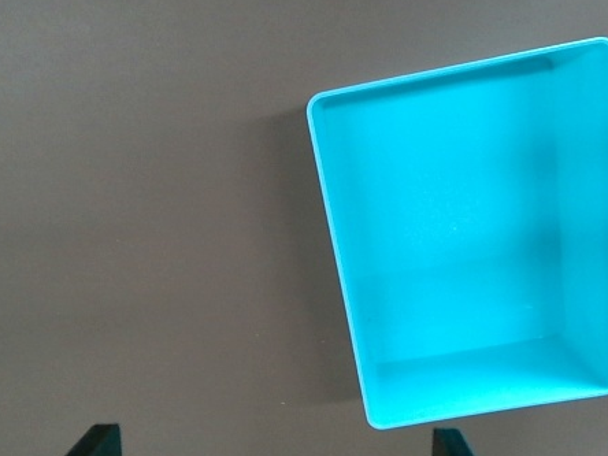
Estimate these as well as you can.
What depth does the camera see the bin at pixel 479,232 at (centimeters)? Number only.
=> 54.4
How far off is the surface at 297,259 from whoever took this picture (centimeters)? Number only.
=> 56.3
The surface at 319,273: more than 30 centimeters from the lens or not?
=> Yes
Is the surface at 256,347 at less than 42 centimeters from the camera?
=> No
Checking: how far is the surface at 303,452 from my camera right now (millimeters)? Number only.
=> 634
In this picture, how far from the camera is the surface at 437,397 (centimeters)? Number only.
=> 52.0
